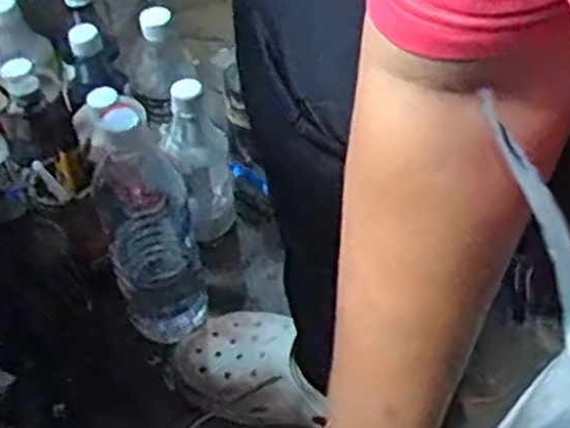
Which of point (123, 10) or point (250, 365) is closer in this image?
point (250, 365)

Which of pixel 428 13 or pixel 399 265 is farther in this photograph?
pixel 399 265

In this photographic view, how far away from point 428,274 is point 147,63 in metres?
0.55

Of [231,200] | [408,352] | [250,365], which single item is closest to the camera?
[408,352]

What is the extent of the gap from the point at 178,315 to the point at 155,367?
57mm

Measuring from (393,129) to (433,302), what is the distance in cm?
8.0

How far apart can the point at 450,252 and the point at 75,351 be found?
45.6 centimetres

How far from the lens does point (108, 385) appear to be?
69.2 centimetres

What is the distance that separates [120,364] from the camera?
0.70 meters

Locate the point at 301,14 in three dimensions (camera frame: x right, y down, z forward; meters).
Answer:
(0.009, -0.107, 0.402)

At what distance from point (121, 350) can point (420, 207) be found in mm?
473

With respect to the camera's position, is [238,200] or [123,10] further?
[123,10]

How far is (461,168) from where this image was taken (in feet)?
0.99

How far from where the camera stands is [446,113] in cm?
29.1

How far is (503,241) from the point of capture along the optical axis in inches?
13.06

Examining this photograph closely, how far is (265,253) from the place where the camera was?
794mm

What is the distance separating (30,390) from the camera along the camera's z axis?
0.66 metres

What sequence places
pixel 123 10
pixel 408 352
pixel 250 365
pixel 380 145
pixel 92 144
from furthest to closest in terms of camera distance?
1. pixel 123 10
2. pixel 92 144
3. pixel 250 365
4. pixel 408 352
5. pixel 380 145

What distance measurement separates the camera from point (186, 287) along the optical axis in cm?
70.9

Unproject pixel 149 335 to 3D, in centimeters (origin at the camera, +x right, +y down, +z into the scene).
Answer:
(-13.1, 11.7, 72.2)

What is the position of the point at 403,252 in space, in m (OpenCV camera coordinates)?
(0.050, 0.016, 0.311)

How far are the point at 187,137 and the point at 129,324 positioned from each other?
18.7 centimetres

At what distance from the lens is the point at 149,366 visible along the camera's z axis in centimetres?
71.1
